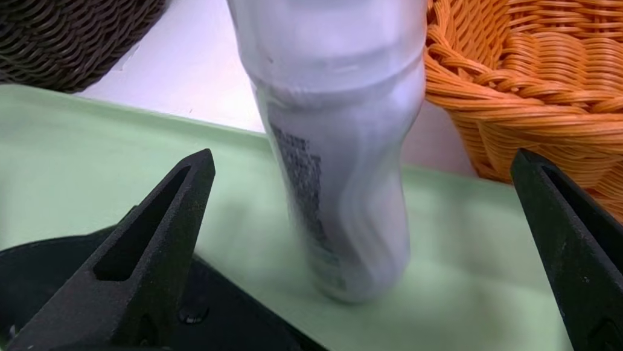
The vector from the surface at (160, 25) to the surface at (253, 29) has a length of 30 centimetres.
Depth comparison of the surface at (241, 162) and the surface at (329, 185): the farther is the surface at (241, 162).
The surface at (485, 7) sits 21 centimetres from the camera.
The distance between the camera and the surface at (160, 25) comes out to 33 centimetres.
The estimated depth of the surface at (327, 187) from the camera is 10 centimetres.
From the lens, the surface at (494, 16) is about 22 centimetres away.
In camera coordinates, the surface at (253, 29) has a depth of 7 centimetres.
